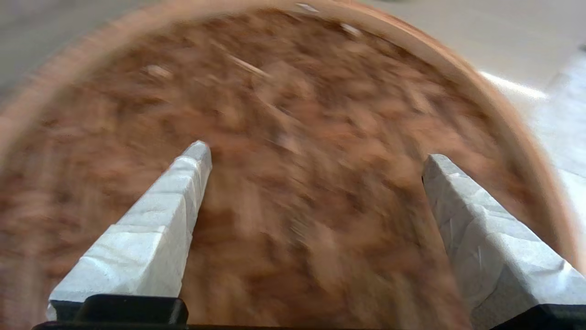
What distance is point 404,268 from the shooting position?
0.12 m

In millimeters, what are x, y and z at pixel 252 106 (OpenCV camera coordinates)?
(-21, -32, 150)

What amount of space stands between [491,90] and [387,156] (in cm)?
7.0

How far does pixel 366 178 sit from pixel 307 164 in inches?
1.10

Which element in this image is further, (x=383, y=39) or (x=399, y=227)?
(x=383, y=39)

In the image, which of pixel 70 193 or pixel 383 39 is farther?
pixel 383 39

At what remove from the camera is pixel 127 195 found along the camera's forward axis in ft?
0.42

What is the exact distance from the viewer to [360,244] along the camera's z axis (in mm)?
123

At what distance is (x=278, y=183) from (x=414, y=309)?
7.4cm

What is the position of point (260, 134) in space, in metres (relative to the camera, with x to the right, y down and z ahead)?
(-0.015, -0.017, 0.141)

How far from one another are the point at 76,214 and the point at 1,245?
2.8cm

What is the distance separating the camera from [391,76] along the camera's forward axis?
168 millimetres

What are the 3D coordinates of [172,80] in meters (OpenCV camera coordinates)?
(-0.064, -0.047, 0.157)

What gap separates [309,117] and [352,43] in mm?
66

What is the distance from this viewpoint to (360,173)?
0.446ft

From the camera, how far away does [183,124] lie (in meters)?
0.14

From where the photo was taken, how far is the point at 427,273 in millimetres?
121

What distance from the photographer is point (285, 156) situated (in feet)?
0.45

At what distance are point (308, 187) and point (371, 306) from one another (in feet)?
0.17

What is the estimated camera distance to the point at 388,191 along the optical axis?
13.4 cm

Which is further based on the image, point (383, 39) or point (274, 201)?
point (383, 39)
